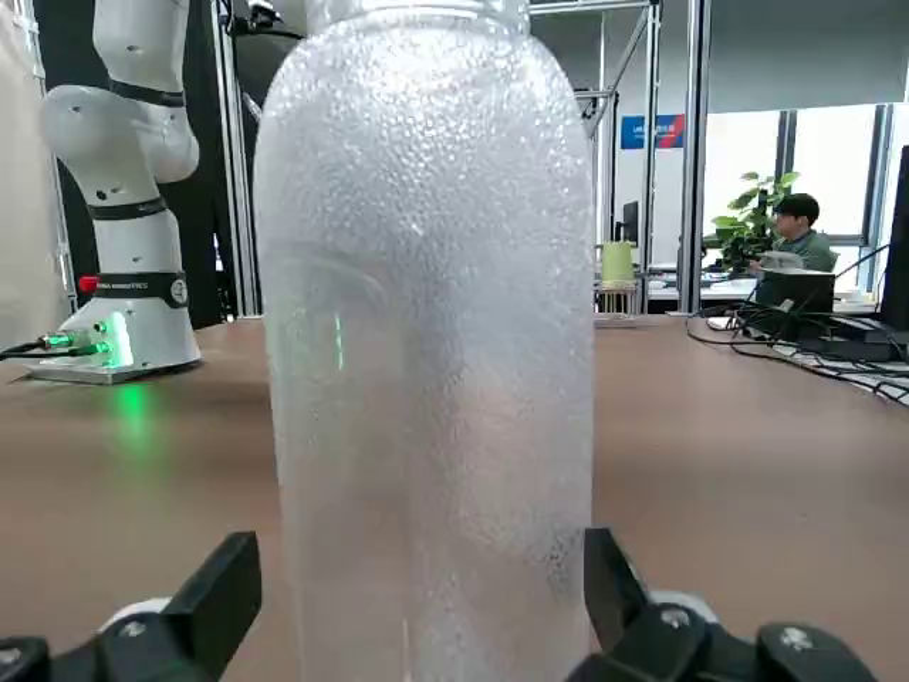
Q: Determine how far the end effector tips are from the bottle at (423, 206).
A: Approximately 3.7 inches.
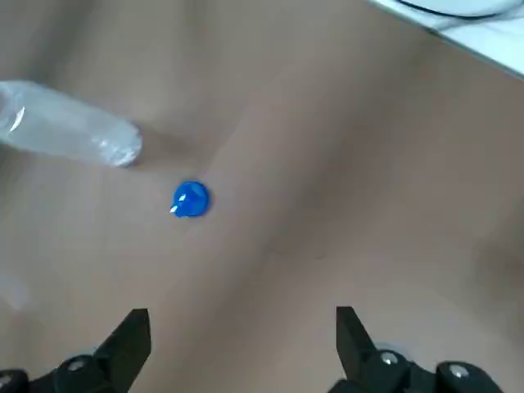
Q: Determine how far the end effector tips are from the bottle at (42, 120).
A: Approximately 16.0 inches.
